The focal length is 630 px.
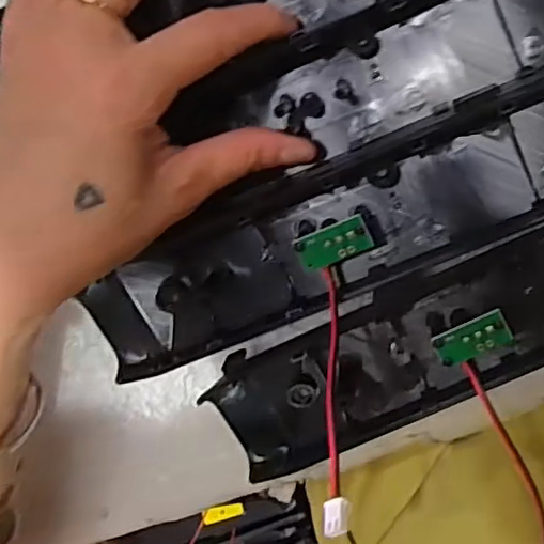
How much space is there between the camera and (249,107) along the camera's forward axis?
27.3 centimetres

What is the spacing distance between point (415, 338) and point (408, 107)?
9.8 centimetres

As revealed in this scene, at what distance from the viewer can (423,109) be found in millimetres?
245

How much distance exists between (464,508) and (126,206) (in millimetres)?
199

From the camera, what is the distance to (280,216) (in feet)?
0.895

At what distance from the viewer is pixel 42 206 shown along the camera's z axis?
0.712 feet

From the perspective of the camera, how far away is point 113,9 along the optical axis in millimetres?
213

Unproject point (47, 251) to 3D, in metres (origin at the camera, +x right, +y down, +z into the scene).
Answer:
(-0.067, -0.009, 0.222)

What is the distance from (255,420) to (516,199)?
147 millimetres

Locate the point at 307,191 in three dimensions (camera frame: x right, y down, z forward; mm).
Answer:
(17, -35, 266)

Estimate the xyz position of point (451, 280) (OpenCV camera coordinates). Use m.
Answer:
(0.078, 0.003, 0.260)

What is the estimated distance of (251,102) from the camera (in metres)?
0.273

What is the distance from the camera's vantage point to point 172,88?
0.217 metres

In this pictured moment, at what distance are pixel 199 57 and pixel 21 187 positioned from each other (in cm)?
6.8

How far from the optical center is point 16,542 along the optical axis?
30.1cm

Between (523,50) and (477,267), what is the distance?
0.092 meters

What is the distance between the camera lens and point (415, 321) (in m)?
0.266
